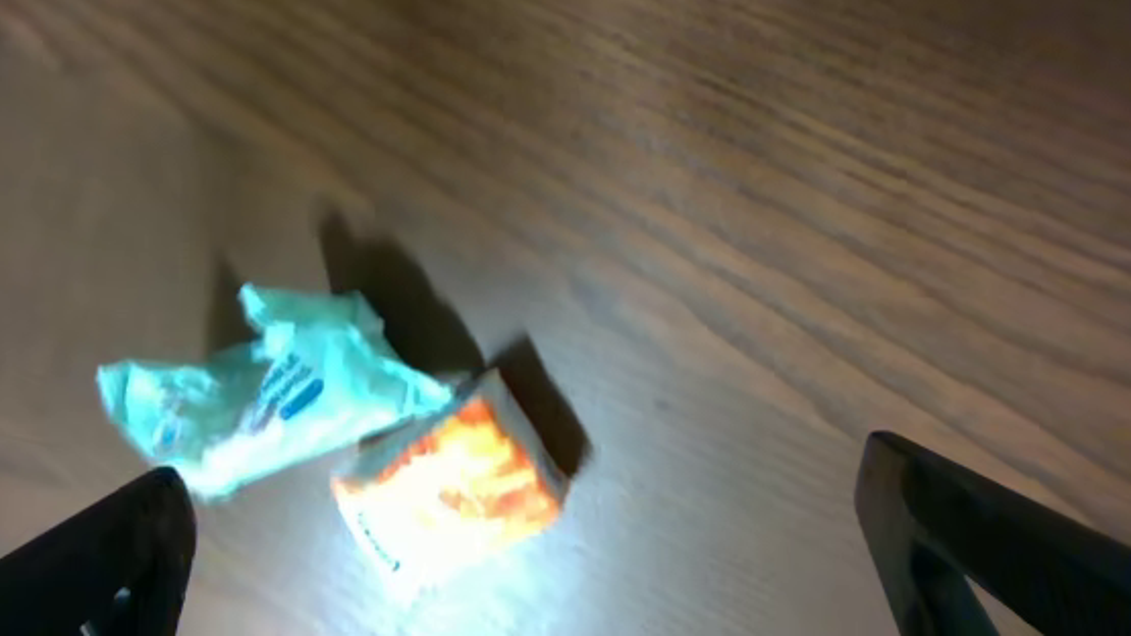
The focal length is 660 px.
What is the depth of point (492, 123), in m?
0.24
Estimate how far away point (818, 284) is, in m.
0.22
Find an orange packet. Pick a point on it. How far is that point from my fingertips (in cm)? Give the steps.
Where the fingertips would meet: at (502, 509), depth ≈ 9.5 cm
Orange packet: at (453, 486), depth ≈ 22.4 cm
Ahead = object depth - fingertip depth = 22.4 - 9.5 = 12.9 cm
Right of the fingertips ≈ -1.7 cm
Down from the fingertips ≈ 4.0 cm
Total distance = sqrt(ahead^2 + right^2 + down^2) = sqrt(12.9^2 + (-1.7)^2 + 4.0^2) = 13.6 cm
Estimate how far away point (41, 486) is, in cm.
31.4
